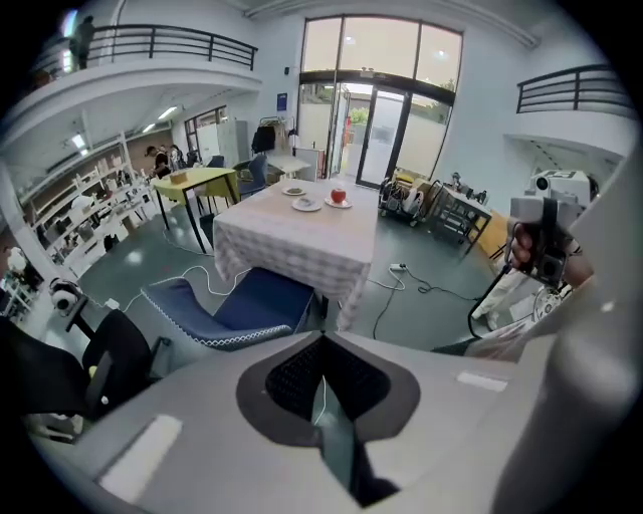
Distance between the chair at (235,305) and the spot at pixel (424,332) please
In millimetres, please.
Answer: about 1392 mm
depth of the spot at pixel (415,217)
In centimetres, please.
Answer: about 230.2 cm
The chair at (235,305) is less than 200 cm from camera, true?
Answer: yes
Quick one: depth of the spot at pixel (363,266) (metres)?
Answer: about 0.498 m
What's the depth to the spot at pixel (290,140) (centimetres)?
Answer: about 332.0 cm
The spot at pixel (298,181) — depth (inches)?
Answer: about 42.6 in
